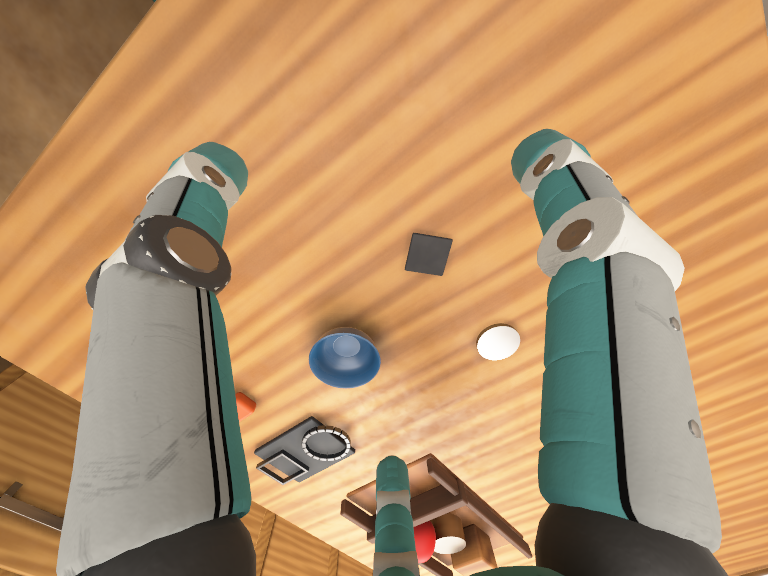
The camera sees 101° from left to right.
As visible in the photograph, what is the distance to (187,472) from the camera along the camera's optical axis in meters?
0.038

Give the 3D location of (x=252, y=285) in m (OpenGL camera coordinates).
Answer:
(-0.196, 0.004, -0.471)

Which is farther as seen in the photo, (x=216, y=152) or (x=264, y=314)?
(x=264, y=314)

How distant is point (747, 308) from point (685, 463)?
724 mm

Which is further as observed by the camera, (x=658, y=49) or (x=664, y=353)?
(x=658, y=49)

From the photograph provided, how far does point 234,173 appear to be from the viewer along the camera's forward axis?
3.72 inches

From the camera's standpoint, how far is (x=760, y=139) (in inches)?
15.36

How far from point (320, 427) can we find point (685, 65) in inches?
28.58

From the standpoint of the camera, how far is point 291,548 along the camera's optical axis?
2114mm

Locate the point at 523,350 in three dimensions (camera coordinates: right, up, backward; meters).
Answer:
(0.238, -0.107, -0.538)

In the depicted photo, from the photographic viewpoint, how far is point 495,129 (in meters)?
0.379

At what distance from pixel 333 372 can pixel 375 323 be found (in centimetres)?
10.9

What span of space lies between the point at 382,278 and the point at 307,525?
0.706 m

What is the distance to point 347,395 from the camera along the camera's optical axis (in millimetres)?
580

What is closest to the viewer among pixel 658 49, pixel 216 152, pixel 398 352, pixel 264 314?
pixel 216 152

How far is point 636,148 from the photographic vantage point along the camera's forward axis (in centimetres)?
39.2

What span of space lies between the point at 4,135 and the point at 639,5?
1941 mm

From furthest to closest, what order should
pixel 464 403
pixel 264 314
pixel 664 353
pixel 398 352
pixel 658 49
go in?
pixel 464 403, pixel 398 352, pixel 264 314, pixel 658 49, pixel 664 353

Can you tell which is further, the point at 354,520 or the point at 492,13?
the point at 354,520

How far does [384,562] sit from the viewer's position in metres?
0.124

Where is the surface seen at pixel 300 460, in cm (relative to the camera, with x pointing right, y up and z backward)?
(-17.1, -35.3, -64.6)

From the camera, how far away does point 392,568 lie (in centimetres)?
11.9

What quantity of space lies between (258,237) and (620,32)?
48.3 centimetres
